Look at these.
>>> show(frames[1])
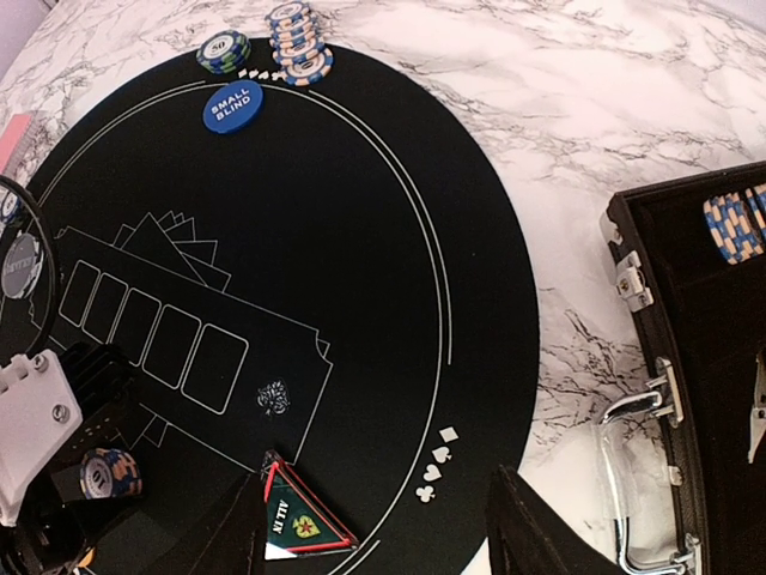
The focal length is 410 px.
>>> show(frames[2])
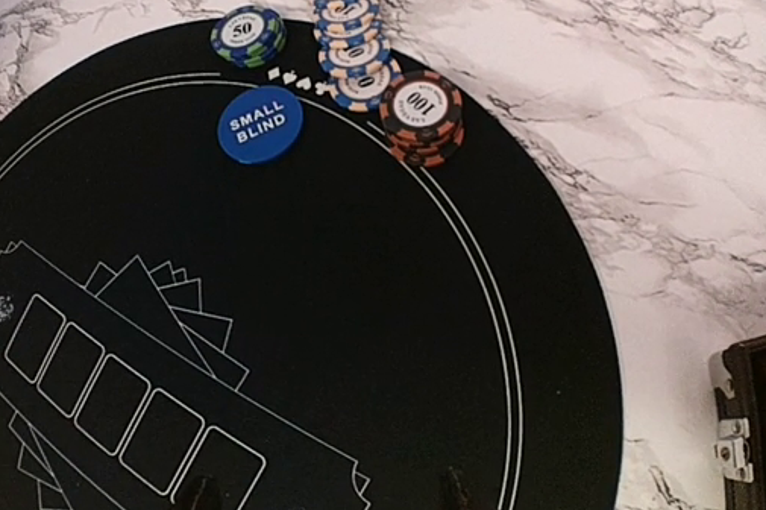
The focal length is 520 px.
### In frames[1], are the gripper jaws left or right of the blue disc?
right

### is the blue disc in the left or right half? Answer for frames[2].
left

